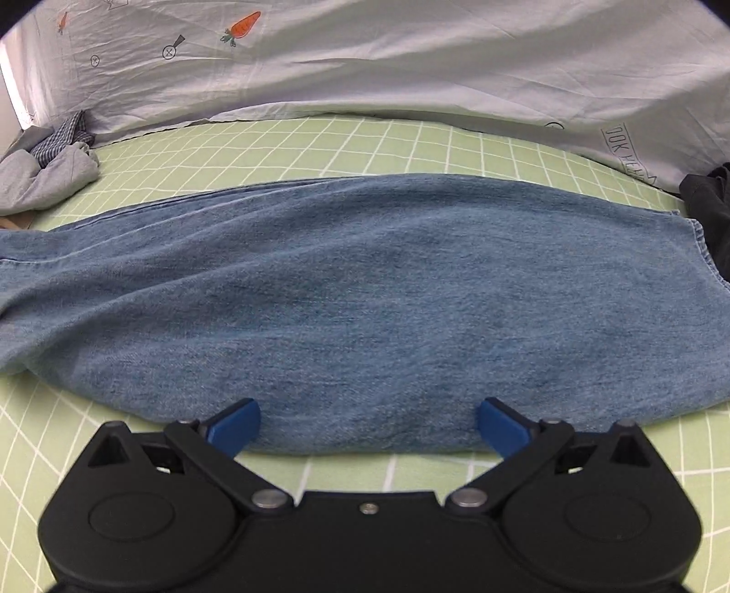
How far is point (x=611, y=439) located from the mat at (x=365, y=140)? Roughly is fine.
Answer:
375 millimeters
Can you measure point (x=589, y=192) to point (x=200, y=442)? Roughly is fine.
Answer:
409 millimeters
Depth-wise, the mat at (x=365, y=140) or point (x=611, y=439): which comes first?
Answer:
point (x=611, y=439)
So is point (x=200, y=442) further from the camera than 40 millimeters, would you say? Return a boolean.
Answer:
true
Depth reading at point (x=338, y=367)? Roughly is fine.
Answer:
175 millimeters
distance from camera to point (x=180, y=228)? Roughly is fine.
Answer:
239 millimeters
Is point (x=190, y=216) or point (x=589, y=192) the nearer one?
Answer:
point (x=190, y=216)
